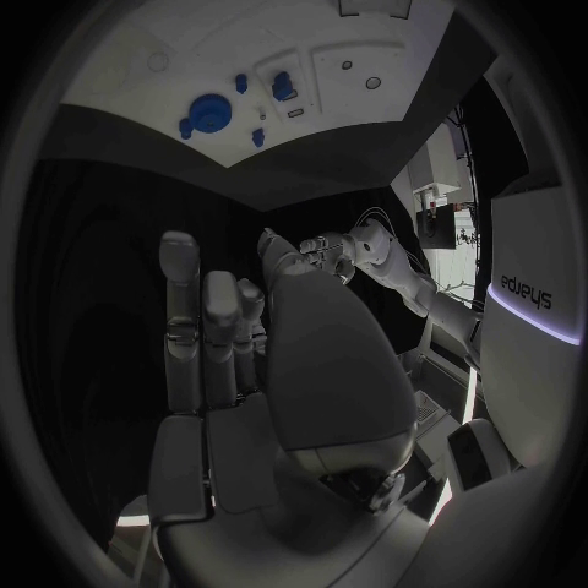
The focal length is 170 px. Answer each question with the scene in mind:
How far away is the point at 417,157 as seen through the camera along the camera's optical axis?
101.0cm

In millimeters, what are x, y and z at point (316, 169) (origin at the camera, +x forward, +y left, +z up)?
(433, -80, 295)

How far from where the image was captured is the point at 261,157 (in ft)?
1.079

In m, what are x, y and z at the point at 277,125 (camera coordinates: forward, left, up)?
(0.233, 0.022, 0.238)

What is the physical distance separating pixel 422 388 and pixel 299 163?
121.88 inches

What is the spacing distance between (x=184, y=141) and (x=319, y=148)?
286mm

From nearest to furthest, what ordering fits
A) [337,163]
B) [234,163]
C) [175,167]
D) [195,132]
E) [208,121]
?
[208,121] → [195,132] → [175,167] → [234,163] → [337,163]

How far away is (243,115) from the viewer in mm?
194

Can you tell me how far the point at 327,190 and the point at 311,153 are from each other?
0.303m

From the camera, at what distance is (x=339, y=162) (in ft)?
1.294

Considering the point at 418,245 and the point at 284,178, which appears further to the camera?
the point at 418,245

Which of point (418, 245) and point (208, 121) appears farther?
point (418, 245)

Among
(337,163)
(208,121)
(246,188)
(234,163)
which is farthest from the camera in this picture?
(246,188)

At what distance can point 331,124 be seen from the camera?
239 mm

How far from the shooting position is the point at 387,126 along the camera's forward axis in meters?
0.232

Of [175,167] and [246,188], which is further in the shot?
[246,188]

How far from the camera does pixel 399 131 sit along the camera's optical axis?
23.9 cm

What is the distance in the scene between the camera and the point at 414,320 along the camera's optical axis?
1.216 m

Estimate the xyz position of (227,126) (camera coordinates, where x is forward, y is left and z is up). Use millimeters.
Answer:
(207, 104, 221)

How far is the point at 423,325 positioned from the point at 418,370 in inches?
61.49

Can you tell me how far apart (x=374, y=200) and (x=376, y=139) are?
99.1cm

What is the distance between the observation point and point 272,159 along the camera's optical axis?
34.8 centimetres

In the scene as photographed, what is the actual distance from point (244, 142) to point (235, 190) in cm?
23.9
